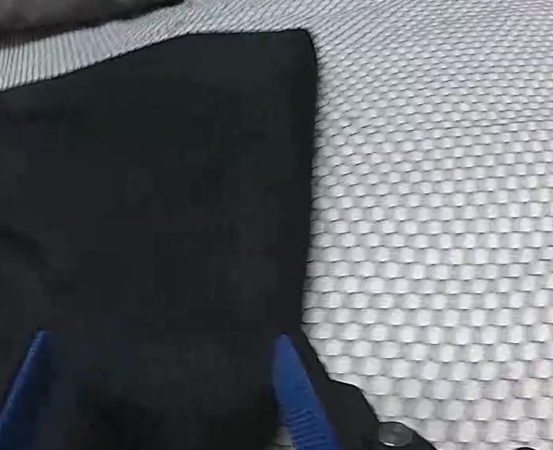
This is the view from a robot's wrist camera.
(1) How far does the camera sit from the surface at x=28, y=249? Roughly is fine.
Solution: 226 millimeters
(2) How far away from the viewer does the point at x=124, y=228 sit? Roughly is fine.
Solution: 219 millimeters
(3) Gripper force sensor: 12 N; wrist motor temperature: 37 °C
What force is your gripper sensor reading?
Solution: 12 N
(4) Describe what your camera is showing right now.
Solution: A black piece of fabric lies on a pale, textured surface, with two blue gripper fingers reaching in from the bottom of the view.
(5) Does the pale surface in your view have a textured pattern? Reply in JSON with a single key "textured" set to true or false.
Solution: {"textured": true}
